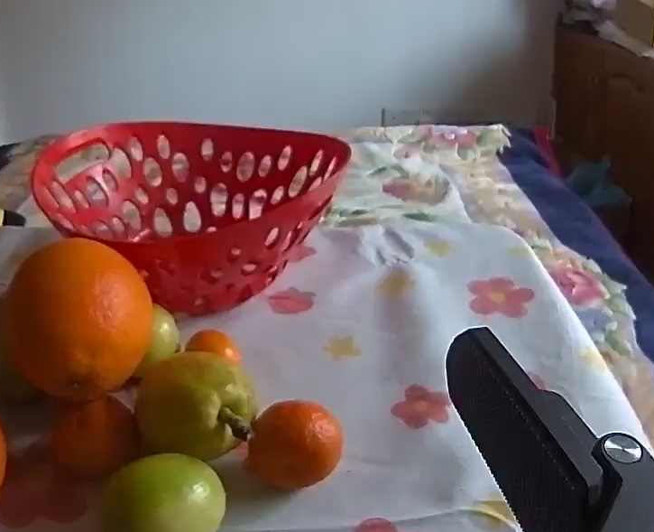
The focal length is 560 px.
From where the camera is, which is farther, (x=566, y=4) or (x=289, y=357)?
(x=566, y=4)

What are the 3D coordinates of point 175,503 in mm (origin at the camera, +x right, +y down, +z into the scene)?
(-57, 100, 208)

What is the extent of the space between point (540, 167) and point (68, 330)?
1314mm

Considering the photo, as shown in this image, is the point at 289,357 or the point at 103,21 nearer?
the point at 289,357

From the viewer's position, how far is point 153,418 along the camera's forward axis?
25.1cm

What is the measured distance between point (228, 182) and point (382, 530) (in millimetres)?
348

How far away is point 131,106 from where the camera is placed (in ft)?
7.038

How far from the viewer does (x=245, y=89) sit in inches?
84.08

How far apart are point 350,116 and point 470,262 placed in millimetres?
1857

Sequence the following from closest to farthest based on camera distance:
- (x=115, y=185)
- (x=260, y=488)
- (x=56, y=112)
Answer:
(x=260, y=488) < (x=115, y=185) < (x=56, y=112)

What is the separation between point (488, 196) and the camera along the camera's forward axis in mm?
1191

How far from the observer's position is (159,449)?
25.2cm

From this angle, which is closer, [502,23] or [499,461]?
[499,461]

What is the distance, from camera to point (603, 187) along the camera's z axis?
1689mm

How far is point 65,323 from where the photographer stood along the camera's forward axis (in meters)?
0.230

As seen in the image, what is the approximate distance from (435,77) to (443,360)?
6.541 ft

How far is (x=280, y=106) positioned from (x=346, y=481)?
205.9 cm

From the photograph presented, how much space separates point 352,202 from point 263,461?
0.955 metres

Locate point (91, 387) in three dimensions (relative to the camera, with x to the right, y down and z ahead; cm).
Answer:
(-10.8, 6.1, 24.3)

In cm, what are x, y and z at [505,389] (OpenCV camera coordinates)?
(3.1, 2.2, 9.1)

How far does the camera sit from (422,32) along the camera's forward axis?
2.043m

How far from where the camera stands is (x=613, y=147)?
1732 millimetres

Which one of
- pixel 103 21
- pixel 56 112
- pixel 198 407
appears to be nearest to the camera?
pixel 198 407
